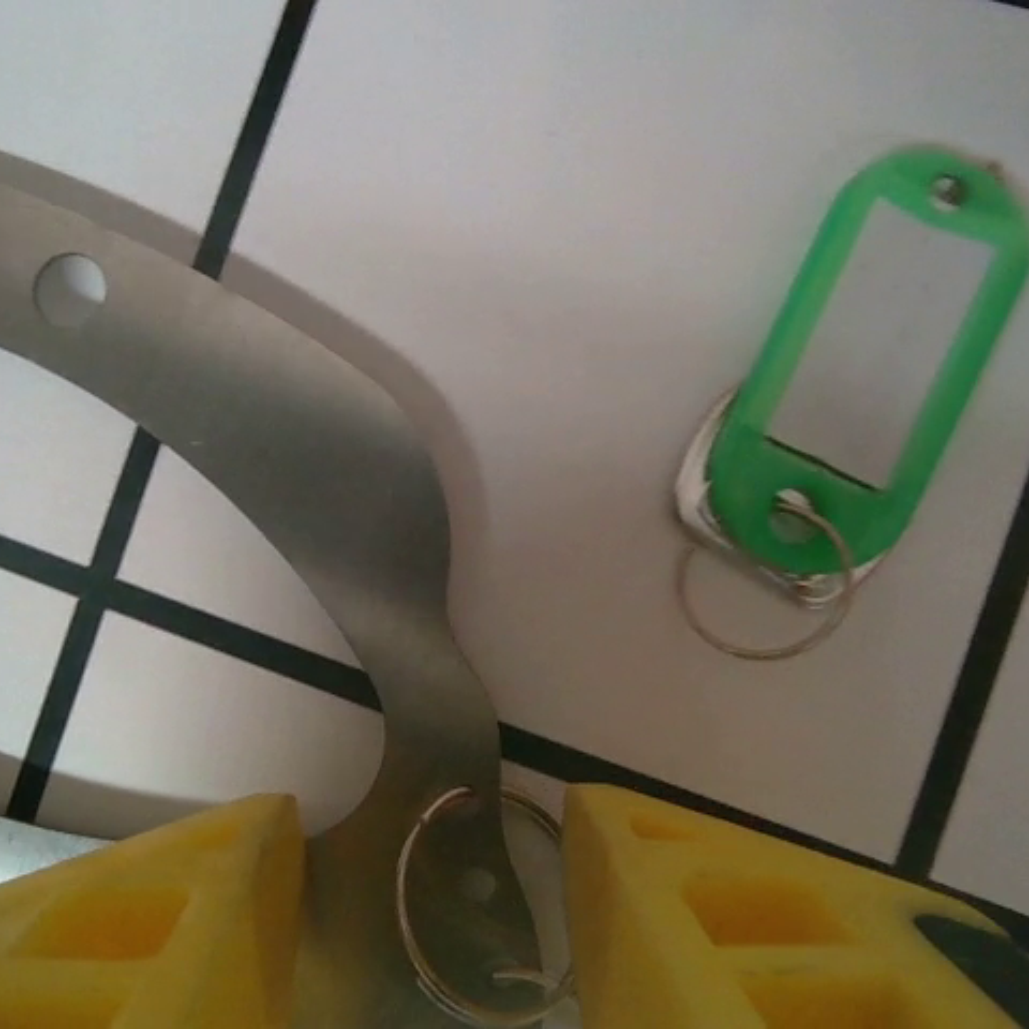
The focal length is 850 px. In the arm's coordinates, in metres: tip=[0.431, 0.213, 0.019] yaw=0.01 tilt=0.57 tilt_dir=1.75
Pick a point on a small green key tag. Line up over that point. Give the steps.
Small green key tag: pixel (942, 202)
Spot straight below the gripper: (434, 823)
Offset right in the image ~ 0.058 m
Offset up in the image ~ 0.068 m
Image right, in the arm's axes = (cos(yaw), sin(yaw)) = (cos(0.01), sin(0.01)) = (1.000, 0.010)
Image up, in the arm's axes = (-sin(yaw), cos(yaw)) = (-0.010, 1.000)
Move = offset right * image right + offset up * image up = 0.058 * (1.000, 0.010) + 0.068 * (-0.010, 1.000) = (0.057, 0.069) m
Target = tip + move = (0.431, 0.213) + (0.057, 0.069) = (0.488, 0.282) m
Distance to move = sqrt(0.057**2 + 0.069**2) = 0.089 m
Lined up before moving (within 0.02 m)? 0.089 >= 0.02, so no
